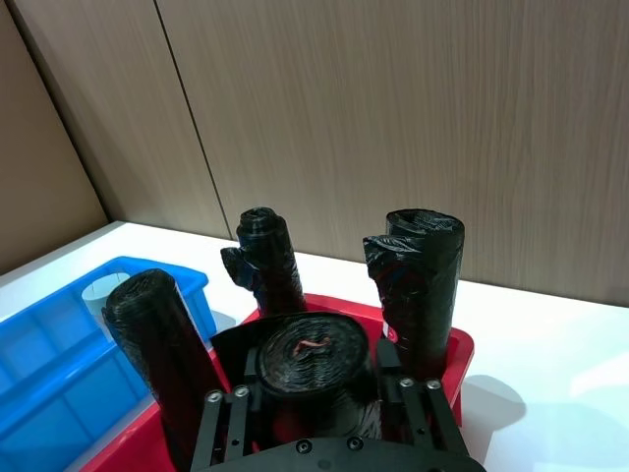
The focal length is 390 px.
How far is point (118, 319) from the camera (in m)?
0.20
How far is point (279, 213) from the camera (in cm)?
55.6
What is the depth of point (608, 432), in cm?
25.8
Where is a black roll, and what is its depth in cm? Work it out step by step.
Pixel: (260, 265)
Endpoints: (228, 272), (294, 255)
Size in the image = sqrt((294 - 228)^2 + (272 - 255)^2) = 68 px
Physical size ≈ 5.2 cm
Depth = focal length * physical size / size in the image = 390 * 5.2 / 68 = 29.8 cm
